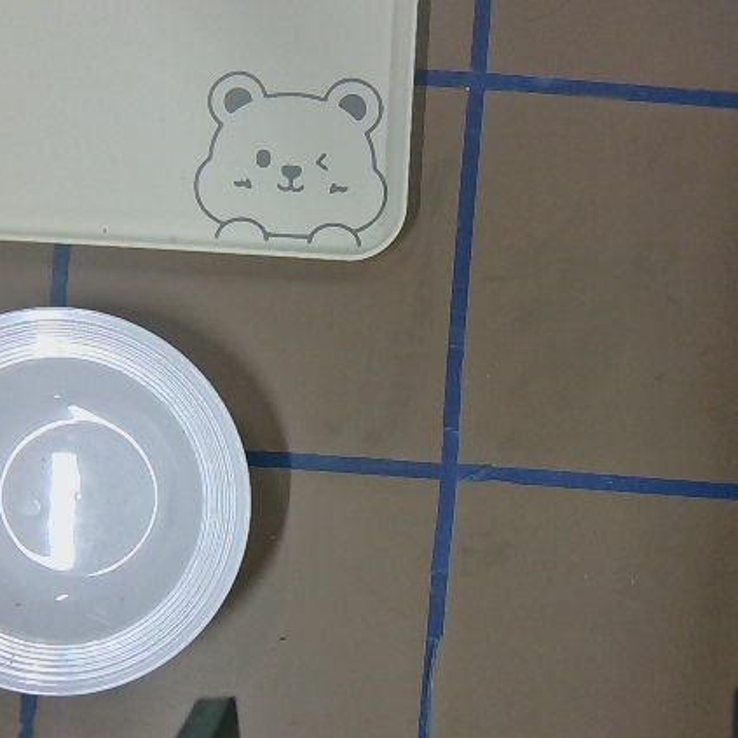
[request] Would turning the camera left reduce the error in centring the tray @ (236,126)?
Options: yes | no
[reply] yes
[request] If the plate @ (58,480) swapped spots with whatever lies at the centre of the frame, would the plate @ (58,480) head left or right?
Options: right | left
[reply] right
